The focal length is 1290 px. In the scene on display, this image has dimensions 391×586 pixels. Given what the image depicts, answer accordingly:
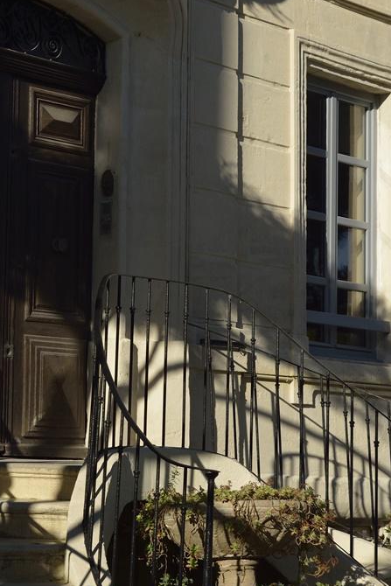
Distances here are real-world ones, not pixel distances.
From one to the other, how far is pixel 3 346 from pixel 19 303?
296mm

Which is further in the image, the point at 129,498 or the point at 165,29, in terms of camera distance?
the point at 165,29

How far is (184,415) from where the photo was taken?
307 inches

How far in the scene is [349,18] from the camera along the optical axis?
32.9 ft

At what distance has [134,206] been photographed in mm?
8453

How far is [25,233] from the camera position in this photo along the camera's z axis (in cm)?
824

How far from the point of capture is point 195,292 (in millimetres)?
8524

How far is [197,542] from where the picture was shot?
637cm

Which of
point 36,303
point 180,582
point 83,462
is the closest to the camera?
point 180,582

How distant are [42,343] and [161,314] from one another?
0.78 meters

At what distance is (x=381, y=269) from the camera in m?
10.2

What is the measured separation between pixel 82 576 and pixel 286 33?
4.86 meters

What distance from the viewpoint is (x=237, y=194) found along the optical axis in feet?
29.3

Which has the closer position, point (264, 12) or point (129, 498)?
point (129, 498)

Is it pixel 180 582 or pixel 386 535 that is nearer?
pixel 180 582

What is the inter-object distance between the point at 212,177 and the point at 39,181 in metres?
1.20

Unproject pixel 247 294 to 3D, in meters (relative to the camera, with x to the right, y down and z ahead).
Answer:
(0.36, 0.01, 8.87)

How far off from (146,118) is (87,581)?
3566 mm

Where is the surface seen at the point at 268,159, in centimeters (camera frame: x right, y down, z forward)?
(52, -95, 923)

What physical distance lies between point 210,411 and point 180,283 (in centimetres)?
84

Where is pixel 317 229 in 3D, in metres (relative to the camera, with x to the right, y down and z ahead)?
(0.92, -0.48, 9.79)

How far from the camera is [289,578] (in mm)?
6965

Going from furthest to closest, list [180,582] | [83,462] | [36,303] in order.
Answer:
[36,303] → [83,462] → [180,582]
